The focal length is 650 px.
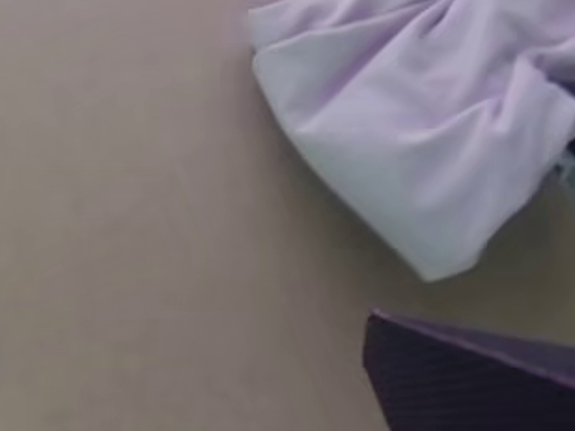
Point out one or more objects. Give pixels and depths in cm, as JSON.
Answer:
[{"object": "t-shirt", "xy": [445, 81], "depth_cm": 34.2}]

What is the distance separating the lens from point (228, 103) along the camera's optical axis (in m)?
0.356

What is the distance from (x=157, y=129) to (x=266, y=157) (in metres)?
0.062

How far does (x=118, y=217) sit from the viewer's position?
12.19 inches

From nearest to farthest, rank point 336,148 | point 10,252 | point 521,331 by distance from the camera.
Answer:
1. point 10,252
2. point 336,148
3. point 521,331

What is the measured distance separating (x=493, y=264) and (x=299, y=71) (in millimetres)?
182

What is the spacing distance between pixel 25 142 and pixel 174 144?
0.079 m

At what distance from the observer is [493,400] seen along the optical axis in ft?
0.226

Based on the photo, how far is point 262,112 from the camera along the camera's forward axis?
0.364m

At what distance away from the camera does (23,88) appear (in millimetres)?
306

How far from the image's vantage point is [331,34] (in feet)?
1.140

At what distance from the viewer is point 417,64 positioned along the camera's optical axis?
0.344 metres

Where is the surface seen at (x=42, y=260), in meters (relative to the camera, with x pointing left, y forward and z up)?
(0.115, 0.287, -0.022)

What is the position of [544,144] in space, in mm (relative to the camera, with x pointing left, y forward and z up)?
(-139, 325, 35)

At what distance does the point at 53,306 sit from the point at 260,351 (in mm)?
106

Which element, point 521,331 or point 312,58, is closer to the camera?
point 312,58

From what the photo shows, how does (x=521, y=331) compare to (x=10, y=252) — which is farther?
(x=521, y=331)

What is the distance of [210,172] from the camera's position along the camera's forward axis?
339 mm
